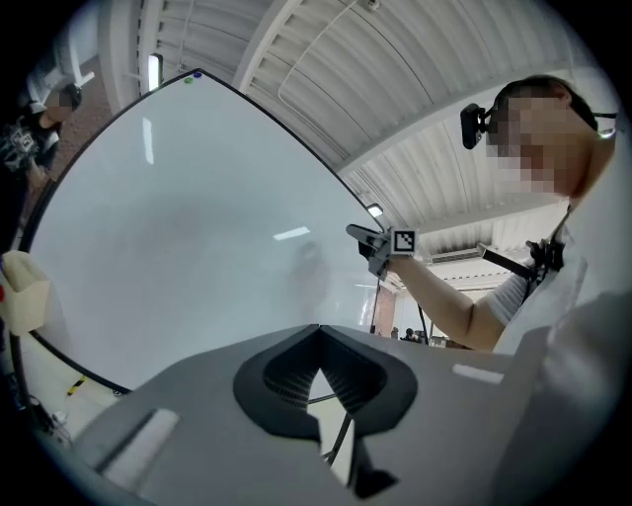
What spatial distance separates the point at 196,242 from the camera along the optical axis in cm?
25.7

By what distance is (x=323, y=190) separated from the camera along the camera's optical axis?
0.547 metres

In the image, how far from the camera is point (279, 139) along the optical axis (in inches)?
17.18

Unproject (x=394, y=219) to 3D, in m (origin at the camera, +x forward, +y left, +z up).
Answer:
(2.332, -1.300, 0.539)

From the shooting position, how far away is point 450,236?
2.078 metres

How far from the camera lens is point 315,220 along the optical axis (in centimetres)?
49.5

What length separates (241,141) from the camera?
1.118ft

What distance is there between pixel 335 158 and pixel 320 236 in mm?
1625

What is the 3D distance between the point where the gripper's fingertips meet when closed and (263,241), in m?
0.301

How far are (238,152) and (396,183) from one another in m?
1.968

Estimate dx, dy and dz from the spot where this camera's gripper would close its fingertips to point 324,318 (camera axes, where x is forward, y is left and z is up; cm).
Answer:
(35.6, -1.4, -16.8)

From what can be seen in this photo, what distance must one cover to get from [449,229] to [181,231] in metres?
2.788

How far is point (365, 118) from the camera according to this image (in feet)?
3.740

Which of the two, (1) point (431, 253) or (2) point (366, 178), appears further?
(1) point (431, 253)

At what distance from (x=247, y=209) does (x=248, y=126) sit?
0.284 metres

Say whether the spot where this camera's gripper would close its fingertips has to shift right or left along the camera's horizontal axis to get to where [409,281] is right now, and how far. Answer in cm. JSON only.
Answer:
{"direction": "right", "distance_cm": 23.5}

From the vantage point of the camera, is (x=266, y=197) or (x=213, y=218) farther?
(x=266, y=197)

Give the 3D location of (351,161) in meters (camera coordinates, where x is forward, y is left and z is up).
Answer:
(1.482, -0.369, 0.997)

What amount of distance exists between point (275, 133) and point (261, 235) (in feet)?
1.217

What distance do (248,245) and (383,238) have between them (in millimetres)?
337

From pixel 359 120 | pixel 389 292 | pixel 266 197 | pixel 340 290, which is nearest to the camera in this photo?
pixel 266 197

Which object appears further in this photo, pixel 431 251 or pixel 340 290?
pixel 431 251

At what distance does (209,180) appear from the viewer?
0.283 m

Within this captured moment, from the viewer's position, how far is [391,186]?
5.862 feet

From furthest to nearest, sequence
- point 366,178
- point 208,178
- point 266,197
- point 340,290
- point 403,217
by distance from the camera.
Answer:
point 403,217
point 366,178
point 340,290
point 266,197
point 208,178

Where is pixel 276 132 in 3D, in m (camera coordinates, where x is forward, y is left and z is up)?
(0.430, 0.141, 0.414)

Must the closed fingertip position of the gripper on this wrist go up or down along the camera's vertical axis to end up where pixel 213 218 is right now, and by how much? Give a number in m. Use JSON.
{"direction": "up", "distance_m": 0.126}
